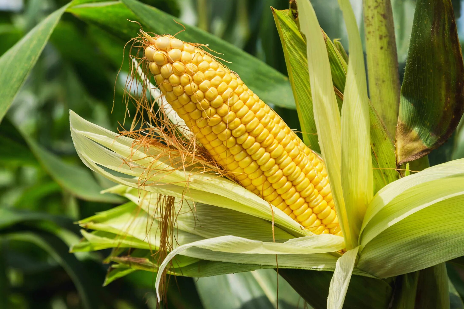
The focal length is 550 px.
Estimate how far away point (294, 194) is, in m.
0.324
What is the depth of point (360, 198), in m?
0.299
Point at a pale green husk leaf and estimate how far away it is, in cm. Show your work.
Location: (166, 174)
Edge pixels: (72, 136), (310, 232)
Size in pixels = √((310 − 72)² + (232 − 136)²) = 257 px
Physical size ≈ 15.2 cm
Depth = focal length × physical size ÷ size in pixels = 550 × 15.2 ÷ 257 = 32.5 cm
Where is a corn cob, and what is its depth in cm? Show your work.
Location: (243, 132)
Edge pixels: (144, 33), (339, 234)
Size in pixels = √((339 − 144)² + (234 − 33)²) = 280 px
Physical size ≈ 16.0 cm
Depth = focal length × physical size ÷ size in pixels = 550 × 16.0 ÷ 280 = 31.4 cm
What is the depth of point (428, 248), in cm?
28.3
